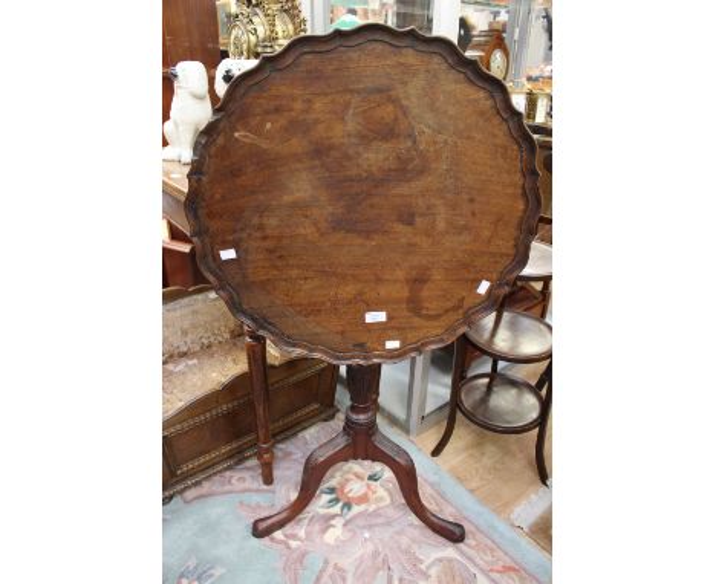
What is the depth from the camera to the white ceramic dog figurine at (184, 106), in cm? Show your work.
Opposite edges: (193, 60), (184, 164)
Real span across the view: about 33.1 cm
Apparent span = sqrt((193 - 184)^2 + (164 - 60)^2) = 104 px
Focal length: about 480 px
Depth = focal length * real span / apparent span = 480 * 33.1 / 104 = 152.8 cm
